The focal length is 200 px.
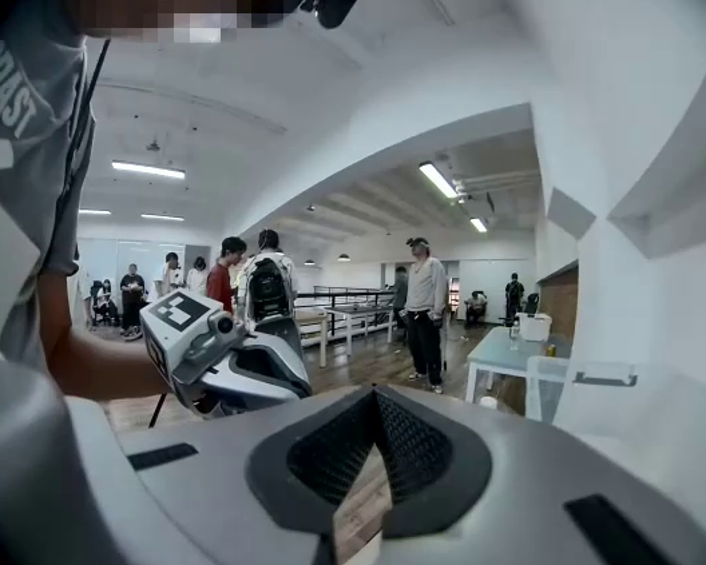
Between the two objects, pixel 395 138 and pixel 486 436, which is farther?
pixel 395 138

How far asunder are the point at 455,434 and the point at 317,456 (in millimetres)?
53

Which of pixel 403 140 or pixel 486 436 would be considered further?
pixel 403 140

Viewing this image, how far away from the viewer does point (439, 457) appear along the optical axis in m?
0.056

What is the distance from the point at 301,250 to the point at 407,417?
19.893 ft

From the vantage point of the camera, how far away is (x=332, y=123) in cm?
168.8

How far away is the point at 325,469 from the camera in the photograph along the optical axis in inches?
2.61

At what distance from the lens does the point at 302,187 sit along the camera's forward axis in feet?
6.659

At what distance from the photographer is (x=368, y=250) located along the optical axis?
18.199 feet

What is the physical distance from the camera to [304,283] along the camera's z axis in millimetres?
5850

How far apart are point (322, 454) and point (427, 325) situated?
8.103ft

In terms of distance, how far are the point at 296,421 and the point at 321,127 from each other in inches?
95.02

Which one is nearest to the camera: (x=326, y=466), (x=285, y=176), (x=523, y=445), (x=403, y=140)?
(x=523, y=445)

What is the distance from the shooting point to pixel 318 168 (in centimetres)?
183.4

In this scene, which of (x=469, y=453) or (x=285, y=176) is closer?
(x=469, y=453)

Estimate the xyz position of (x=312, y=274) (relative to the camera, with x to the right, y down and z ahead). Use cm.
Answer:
(-117.8, -23.5, 583.9)

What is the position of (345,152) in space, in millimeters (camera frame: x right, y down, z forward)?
(-80, -1087, 1551)

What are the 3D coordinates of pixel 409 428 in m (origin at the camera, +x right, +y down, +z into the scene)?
(0.024, 0.064, 0.074)

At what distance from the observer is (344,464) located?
0.076 meters

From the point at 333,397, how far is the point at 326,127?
2310mm

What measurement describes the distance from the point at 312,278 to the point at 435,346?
13.972 ft

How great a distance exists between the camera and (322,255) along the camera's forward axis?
5.808m

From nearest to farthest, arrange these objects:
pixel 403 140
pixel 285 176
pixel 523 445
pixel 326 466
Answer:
1. pixel 523 445
2. pixel 326 466
3. pixel 403 140
4. pixel 285 176
